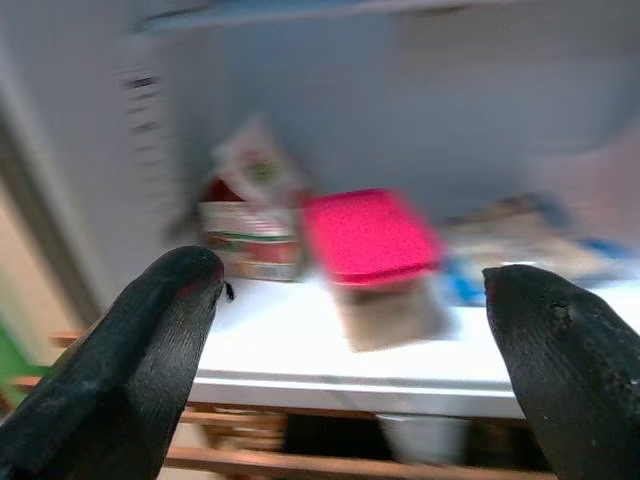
Estimate the camera's range to the spot at (199, 237). Measure in centimeters. Return JSON.
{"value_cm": 33.8}

Estimate the camera's range to the spot at (171, 153). Measure in centimeters. Return JSON.
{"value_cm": 30.7}

depth of the spot at (193, 191)
Measure in centimeters. Return JSON.
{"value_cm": 32.9}

What's the range from the camera to the spot at (233, 408)? Measure in centimeters. Return JSON.
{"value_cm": 30.1}

